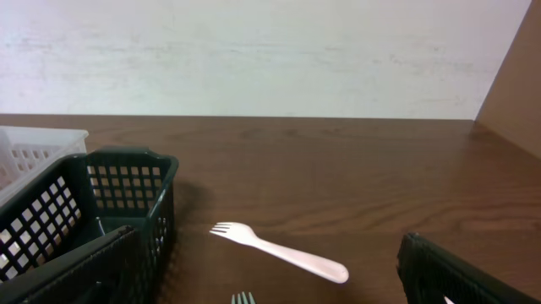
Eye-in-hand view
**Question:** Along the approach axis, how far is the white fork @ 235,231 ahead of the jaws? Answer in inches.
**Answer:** 7.1in.

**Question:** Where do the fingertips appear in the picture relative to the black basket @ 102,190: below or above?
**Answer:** Below.

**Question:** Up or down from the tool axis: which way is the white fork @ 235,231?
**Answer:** Down.

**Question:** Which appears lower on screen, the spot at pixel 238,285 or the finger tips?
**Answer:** The spot at pixel 238,285.

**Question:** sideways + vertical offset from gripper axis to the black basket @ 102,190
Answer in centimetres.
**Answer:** Left by 19.3cm and down by 10.2cm.

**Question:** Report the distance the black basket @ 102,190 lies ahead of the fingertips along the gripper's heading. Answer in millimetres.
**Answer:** 195mm.

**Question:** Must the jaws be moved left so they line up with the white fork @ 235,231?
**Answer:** Yes.

